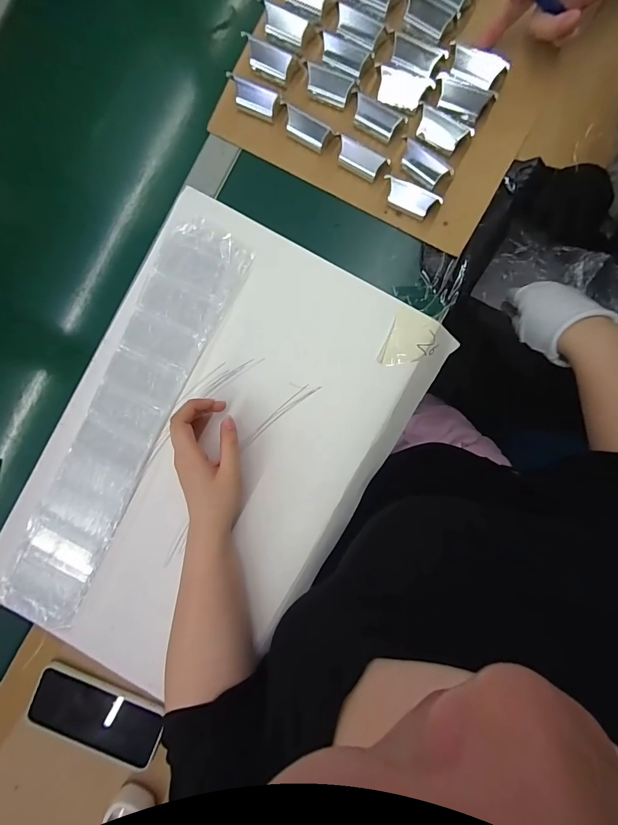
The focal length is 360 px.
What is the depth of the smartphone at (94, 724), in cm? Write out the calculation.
Edges: (35, 690), (158, 744)
True span across the view ~ 16.1 cm
Span in pixels = sqrt((158 - 35)**2 + (744 - 690)**2) = 134 px
Distance = focal length * true span / span in pixels = 360 * 16.1 / 134 = 43.3 cm
